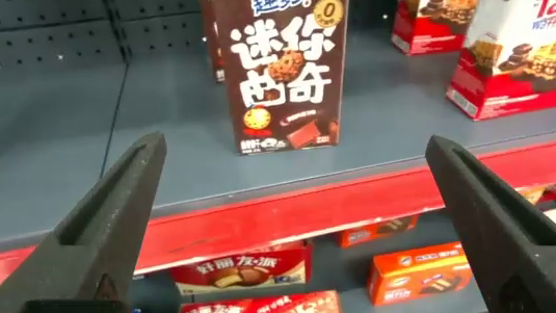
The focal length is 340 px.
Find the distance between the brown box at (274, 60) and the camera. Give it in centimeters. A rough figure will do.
25
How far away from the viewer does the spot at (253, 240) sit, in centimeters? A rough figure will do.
27
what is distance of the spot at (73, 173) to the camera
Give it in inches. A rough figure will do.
12
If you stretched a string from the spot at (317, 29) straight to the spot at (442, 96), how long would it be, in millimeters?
190
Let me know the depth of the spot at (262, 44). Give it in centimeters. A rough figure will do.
24
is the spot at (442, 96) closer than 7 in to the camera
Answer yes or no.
No.
